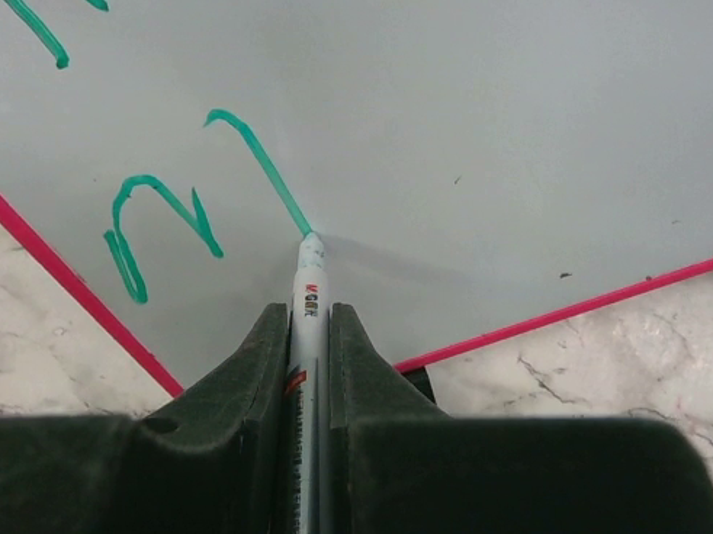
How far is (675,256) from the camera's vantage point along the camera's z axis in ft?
0.715

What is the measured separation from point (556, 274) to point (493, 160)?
64mm

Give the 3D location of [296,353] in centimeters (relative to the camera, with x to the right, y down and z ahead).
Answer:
(-1.3, 1.8, 12.3)

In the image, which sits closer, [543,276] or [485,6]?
[485,6]

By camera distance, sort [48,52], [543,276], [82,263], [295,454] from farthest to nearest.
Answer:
[543,276]
[82,263]
[48,52]
[295,454]

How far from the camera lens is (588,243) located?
204 mm

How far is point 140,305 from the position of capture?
0.191 meters

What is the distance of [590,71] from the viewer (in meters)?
0.156

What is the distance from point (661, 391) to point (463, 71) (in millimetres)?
175

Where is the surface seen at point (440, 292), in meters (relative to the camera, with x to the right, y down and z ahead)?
(0.031, 0.009, 0.209)

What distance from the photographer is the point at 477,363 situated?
0.844 feet

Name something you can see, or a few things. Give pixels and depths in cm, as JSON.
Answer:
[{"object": "marker", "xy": [307, 282], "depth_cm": 14.9}]

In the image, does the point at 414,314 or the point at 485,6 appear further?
the point at 414,314

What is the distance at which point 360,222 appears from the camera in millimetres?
180

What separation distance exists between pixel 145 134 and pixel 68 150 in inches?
0.84

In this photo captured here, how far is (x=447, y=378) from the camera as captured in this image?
258 millimetres

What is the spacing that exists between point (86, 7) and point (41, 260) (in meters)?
0.082

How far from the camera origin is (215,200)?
0.546 feet
